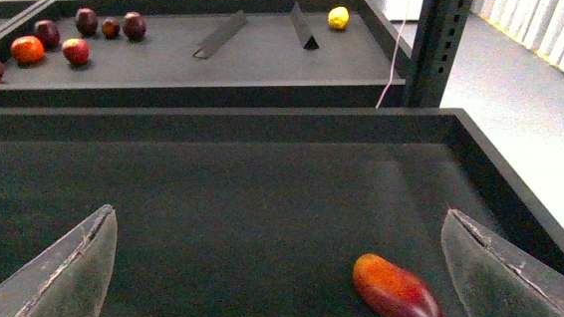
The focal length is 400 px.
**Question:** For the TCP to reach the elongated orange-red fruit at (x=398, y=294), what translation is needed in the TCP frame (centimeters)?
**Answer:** right 17.3, down 33.4 and forward 23.7

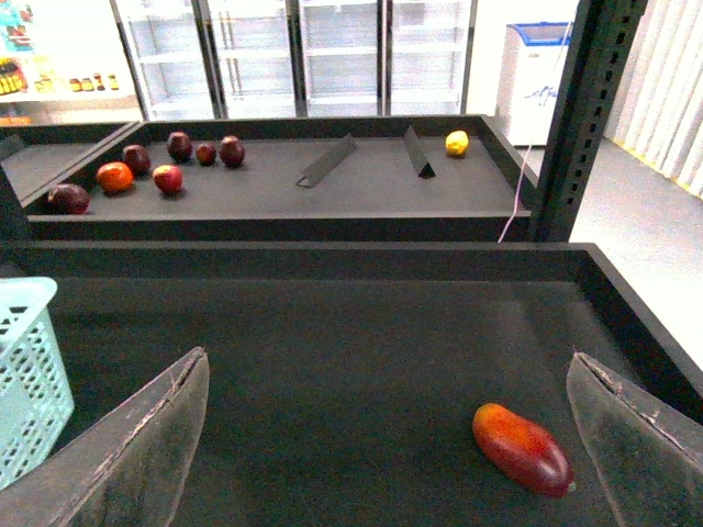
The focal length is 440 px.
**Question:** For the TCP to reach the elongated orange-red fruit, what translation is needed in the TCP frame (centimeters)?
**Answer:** right 17.6, down 33.5 and forward 23.2

